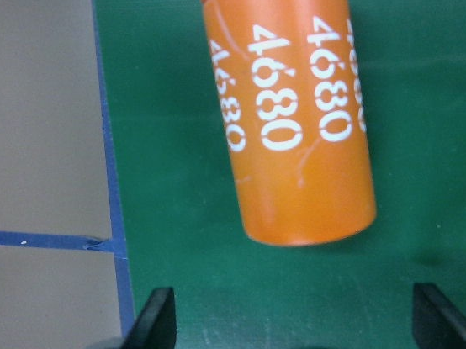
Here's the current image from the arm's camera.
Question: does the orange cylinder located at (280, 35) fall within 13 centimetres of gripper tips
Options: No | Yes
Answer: Yes

